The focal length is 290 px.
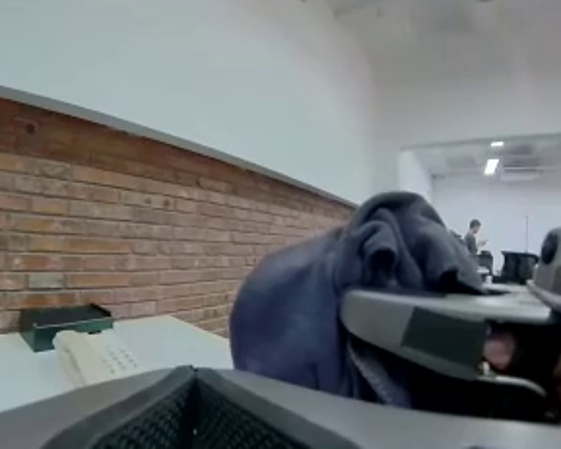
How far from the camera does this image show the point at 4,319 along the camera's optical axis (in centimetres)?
56.6

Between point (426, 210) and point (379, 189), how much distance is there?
126.43 inches

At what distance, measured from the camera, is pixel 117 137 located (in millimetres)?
884

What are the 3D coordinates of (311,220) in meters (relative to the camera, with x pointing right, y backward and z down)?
(0.220, -2.126, -0.027)

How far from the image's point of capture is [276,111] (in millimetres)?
1512

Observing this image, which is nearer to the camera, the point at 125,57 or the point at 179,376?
the point at 179,376

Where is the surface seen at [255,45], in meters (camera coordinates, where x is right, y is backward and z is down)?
(-0.088, -1.368, -0.907)

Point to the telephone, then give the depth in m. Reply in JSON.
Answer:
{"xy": [92, 352], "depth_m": 0.488}

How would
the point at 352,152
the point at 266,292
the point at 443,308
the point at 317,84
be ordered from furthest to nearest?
the point at 352,152 > the point at 317,84 > the point at 266,292 > the point at 443,308

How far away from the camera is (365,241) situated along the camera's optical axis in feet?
0.543

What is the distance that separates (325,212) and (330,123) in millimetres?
664

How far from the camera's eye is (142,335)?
0.830 m

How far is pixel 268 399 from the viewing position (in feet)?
0.266

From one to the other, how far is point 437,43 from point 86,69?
361.6 cm

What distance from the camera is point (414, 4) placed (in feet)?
7.786

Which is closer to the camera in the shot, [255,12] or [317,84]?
[255,12]

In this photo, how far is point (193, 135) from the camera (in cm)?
101.7

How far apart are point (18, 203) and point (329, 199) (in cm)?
209.1
